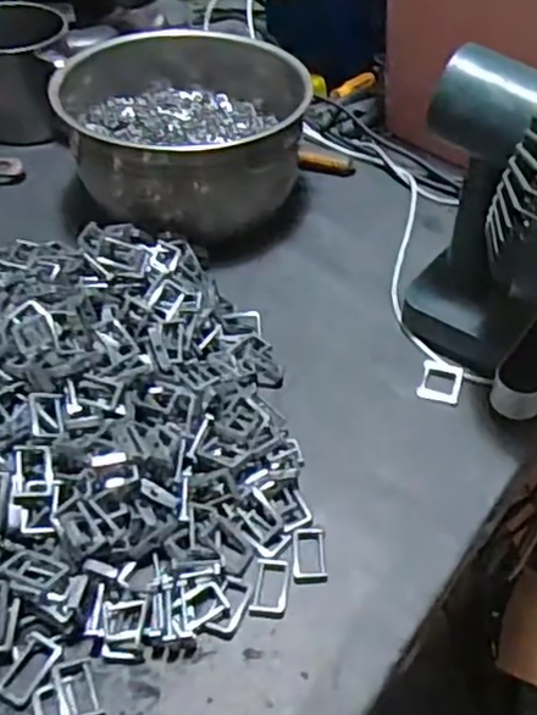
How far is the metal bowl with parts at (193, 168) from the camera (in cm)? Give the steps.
Edges: (47, 92), (313, 92)
True span: about 18.6 cm
Apparent span = 313 - 47 = 266 px
Focal length: about 760 px
Distance from the camera = focal length * true span / apparent span = 760 * 18.6 / 266 = 53.1 cm
